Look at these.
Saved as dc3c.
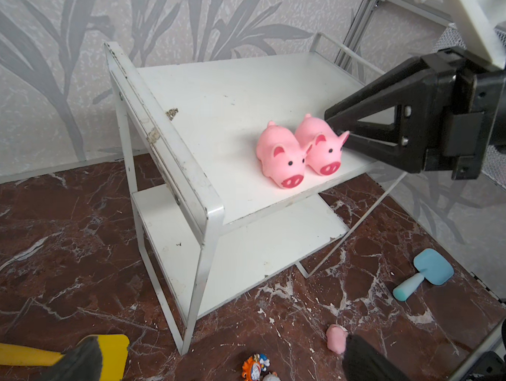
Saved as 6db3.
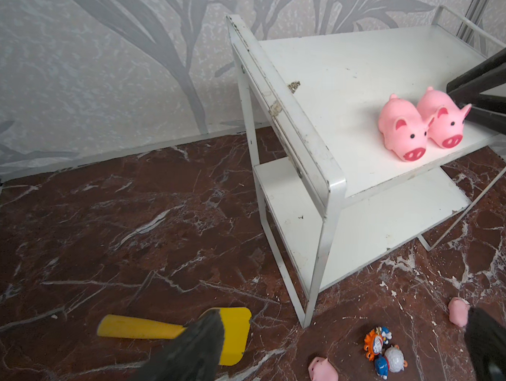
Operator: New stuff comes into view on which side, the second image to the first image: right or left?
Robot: right
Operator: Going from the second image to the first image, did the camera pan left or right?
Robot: right
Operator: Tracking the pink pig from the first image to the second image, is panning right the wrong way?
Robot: no
